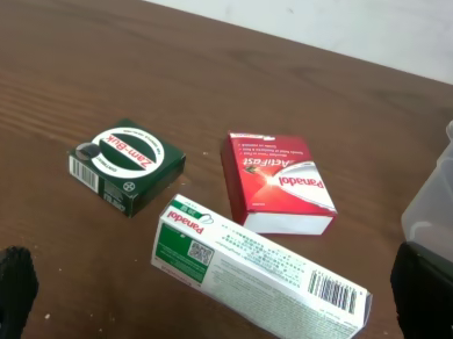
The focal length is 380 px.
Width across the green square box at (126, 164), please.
6.5 cm
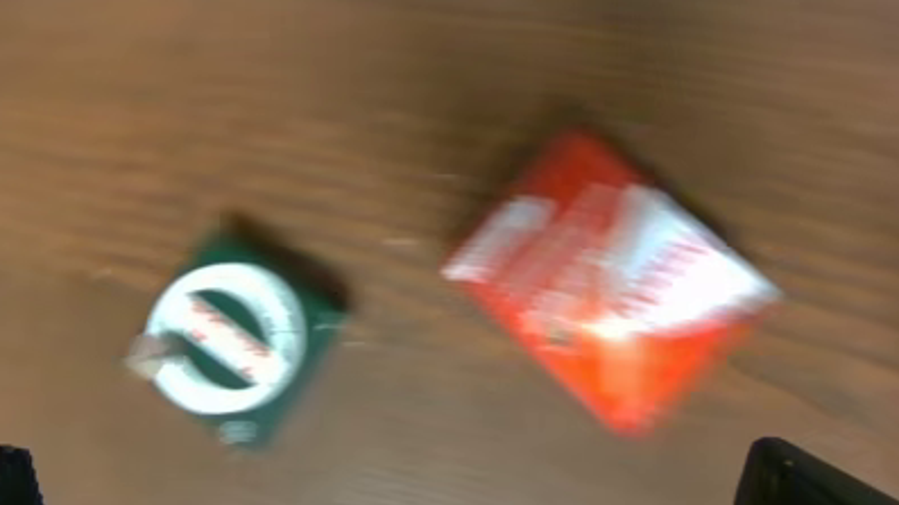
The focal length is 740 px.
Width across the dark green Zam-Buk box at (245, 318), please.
6.6 cm
